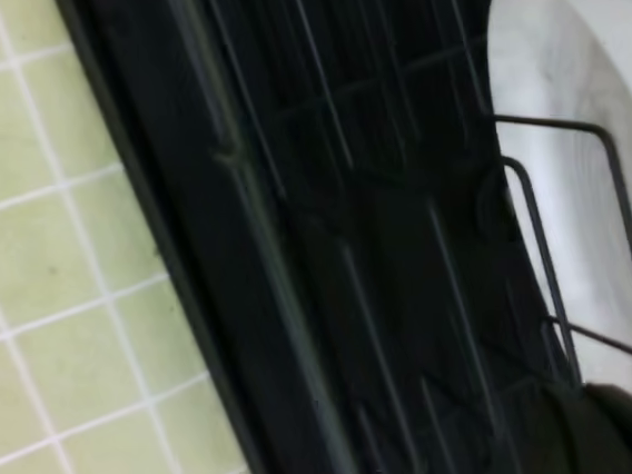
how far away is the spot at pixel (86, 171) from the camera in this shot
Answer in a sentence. Looking through the camera, the spot at pixel (86, 171) is about 0.28 m away.
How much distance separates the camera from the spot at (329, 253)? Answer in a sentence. The picture puts the spot at (329, 253) at a depth of 0.32 m.
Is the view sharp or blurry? Somewhat blurry
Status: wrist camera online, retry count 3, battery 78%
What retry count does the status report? 3
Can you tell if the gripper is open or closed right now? Can't tell from this view
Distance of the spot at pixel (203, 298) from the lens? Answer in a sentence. The camera's distance to the spot at pixel (203, 298) comes out to 0.30 m.
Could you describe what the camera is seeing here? A dark black object with thin rods or wires running across it fills the middle of the view at a slant. On the left is a pale yellow-green tiled surface with white grout lines, and on the right is a smooth white surface with bent dark wires in front of it. Rounded dark shapes poke in at the bottom right corner.
